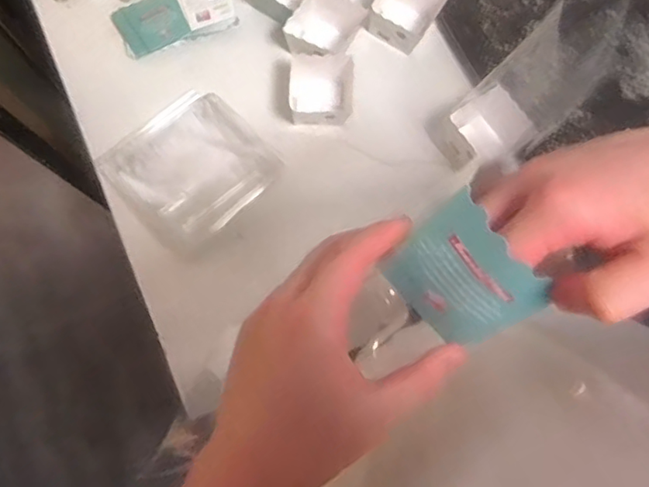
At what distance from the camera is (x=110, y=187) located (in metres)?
0.835

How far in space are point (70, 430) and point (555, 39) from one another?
154.6 cm

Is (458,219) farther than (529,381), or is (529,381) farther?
(529,381)

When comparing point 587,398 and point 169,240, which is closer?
point 587,398

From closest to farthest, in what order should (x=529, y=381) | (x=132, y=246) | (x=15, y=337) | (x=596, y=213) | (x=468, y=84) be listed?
(x=596, y=213) → (x=529, y=381) → (x=132, y=246) → (x=468, y=84) → (x=15, y=337)

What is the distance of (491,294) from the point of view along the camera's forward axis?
327 millimetres

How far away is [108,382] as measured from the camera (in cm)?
167.7

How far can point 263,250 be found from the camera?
849mm

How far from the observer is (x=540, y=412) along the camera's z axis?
33.2 cm

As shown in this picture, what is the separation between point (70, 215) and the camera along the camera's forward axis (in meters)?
1.777

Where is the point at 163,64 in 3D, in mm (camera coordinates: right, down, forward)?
(-258, -286, 889)

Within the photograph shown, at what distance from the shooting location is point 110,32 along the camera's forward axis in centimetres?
88.2

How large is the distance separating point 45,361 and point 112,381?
0.205 meters

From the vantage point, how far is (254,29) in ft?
2.974

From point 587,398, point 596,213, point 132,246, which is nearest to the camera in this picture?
point 596,213

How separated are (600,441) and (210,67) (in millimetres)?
774

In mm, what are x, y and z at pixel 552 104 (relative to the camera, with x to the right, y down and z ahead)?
(353, -217, 911)

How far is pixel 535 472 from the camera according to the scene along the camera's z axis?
0.298 metres

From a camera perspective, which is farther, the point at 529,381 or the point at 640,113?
the point at 640,113

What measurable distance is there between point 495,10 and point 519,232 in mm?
760

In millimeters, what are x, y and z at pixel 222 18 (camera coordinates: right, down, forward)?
(-163, -356, 888)

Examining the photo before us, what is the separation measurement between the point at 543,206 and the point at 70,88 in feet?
2.602

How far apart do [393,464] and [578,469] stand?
0.401 feet
